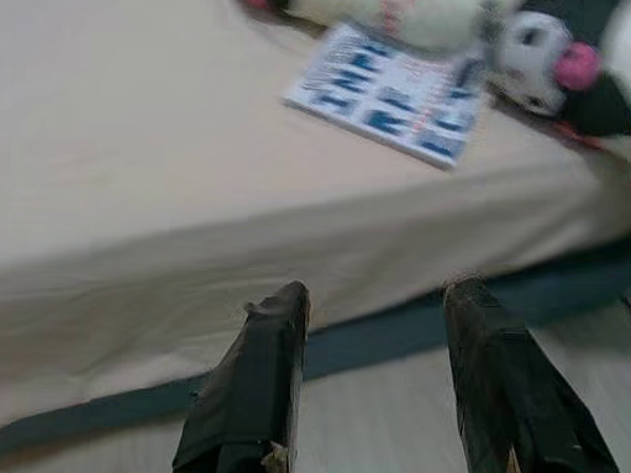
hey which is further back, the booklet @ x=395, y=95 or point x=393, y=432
Point x=393, y=432
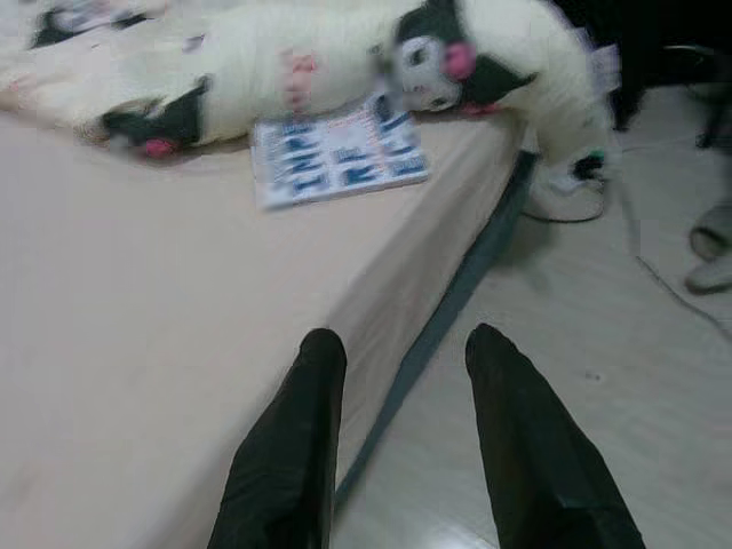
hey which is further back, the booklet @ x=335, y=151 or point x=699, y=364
Point x=699, y=364
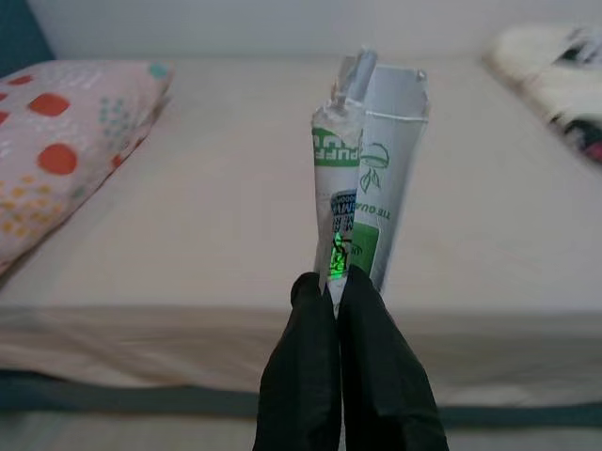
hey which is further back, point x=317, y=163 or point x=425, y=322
Point x=425, y=322
